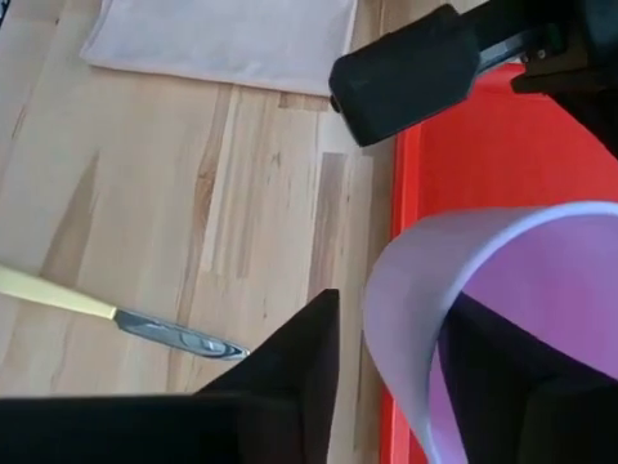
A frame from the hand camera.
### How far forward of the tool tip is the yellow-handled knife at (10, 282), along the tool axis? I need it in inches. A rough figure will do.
7 inches.

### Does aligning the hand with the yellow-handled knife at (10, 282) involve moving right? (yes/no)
No.

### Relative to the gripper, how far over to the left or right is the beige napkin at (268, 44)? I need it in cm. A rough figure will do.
8 centimetres to the left.

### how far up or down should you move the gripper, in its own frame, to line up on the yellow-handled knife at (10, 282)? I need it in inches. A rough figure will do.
4 inches down.

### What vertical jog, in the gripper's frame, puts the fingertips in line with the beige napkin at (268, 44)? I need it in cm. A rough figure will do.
8 centimetres up.

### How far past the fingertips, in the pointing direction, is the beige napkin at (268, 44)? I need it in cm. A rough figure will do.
33 centimetres.

